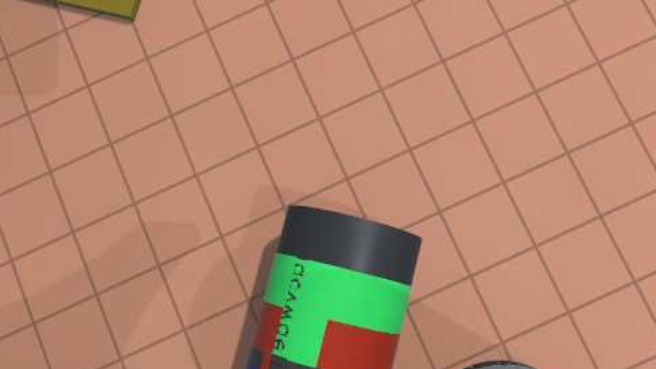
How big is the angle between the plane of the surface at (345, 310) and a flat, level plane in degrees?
15

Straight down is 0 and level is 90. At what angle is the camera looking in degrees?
12

